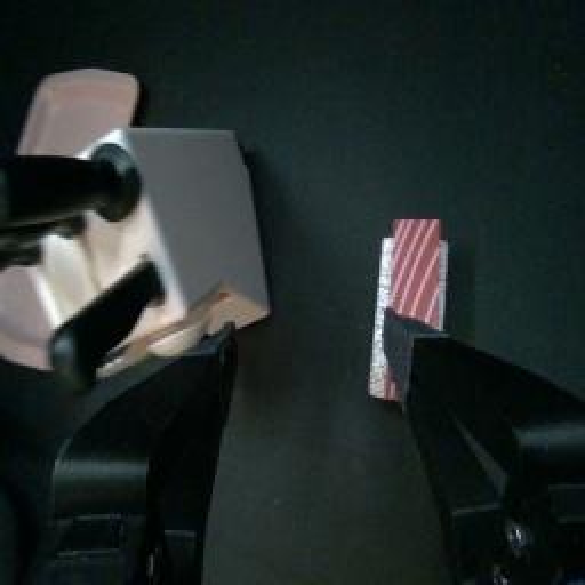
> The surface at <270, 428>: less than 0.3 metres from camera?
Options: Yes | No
Yes
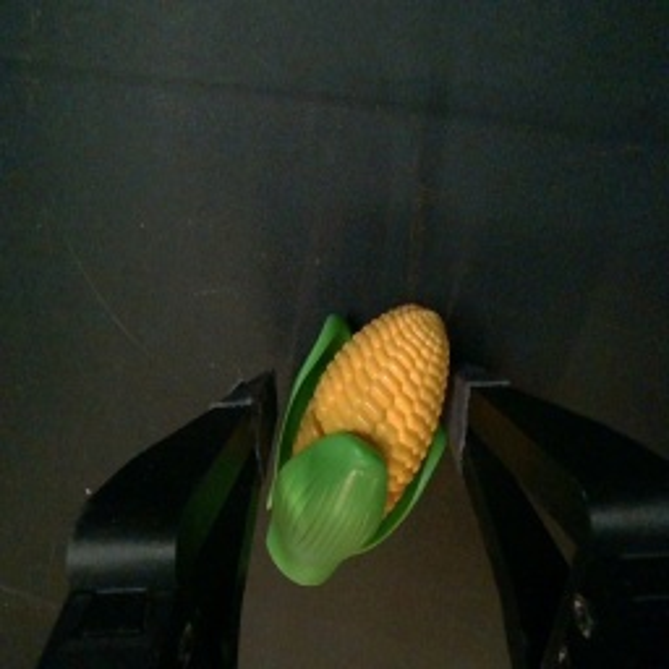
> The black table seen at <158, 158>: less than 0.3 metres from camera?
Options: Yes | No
Yes
